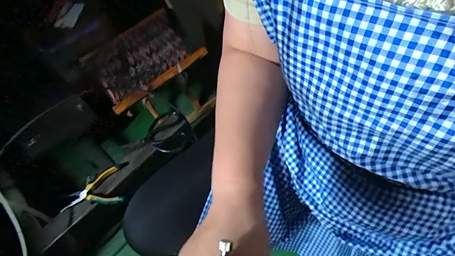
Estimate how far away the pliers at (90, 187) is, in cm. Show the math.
Edges: (60, 212), (127, 162)
Real span across the view ≈ 22.9 cm
Span in pixels = sqrt((127 - 60)^2 + (212 - 162)^2) = 84 px
Focal length ≈ 280 px
Distance from the camera = focal length * real span / span in pixels = 280 * 22.9 / 84 = 76.3 cm
